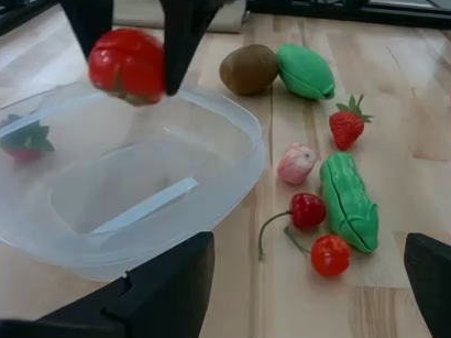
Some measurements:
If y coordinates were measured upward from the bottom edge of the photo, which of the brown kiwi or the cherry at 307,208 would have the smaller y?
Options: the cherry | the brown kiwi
the cherry
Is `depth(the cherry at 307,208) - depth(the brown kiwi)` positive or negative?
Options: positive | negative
negative
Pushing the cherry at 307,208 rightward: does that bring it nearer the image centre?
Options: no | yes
no
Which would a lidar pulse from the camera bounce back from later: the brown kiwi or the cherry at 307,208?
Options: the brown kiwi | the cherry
the brown kiwi
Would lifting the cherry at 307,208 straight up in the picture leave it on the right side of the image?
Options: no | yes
yes
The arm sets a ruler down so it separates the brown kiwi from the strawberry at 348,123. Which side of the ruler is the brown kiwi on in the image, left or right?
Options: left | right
left
